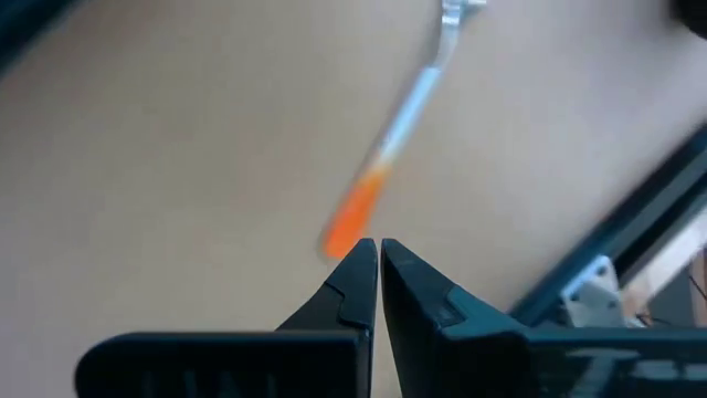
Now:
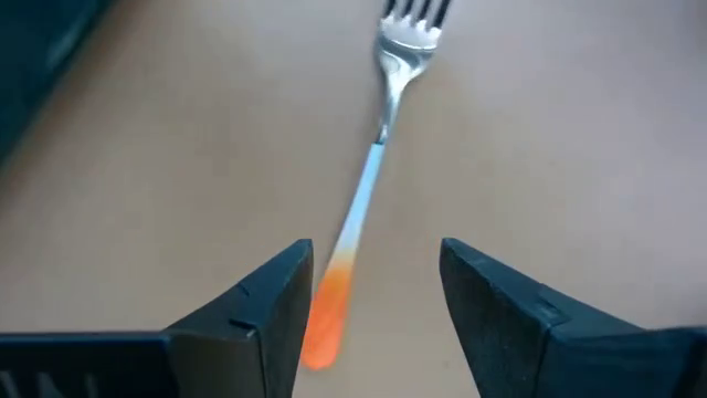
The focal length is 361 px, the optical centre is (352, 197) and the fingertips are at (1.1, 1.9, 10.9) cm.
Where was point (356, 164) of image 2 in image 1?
[407, 77]
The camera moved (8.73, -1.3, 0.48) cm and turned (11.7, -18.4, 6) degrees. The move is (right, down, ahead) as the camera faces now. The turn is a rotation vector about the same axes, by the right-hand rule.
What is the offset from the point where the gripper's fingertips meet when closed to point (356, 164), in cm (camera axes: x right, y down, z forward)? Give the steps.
Same point in image 1: (407, 77)
Lens distortion: small
Corrected for the turn = (407, 77) rotated by (-11.7, 18.4, -6) degrees = (520, 136)
Disparity in x = 520 - 356 = 164 px
Pixels from centre = 520 - 352 = 168 px
Depth = (focal length · move right - pixels from centre · move ahead) / disparity = (361 · 8.73 - 168 · 0.48) / 164 = (3151.53 - 80.64) / 164 = 3070.89 / 164 = 18.7 cm
Right of the camera = (x - centre x) · depth / focal length = (356 - 352) · 18.7 / 361 = 0.2 cm
Down from the camera = (y - centre y) · depth / focal length = (164 - 197) · 18.7 / 361 = -1.7 cm
From the fingertips = (right, down, depth) - fingertips = (0.2, -1.7, 18.7) - (1.1, 1.9, 10.9) = (-0.9, -3.6, 7.8) cm
Is that point where the fingertips would close? no
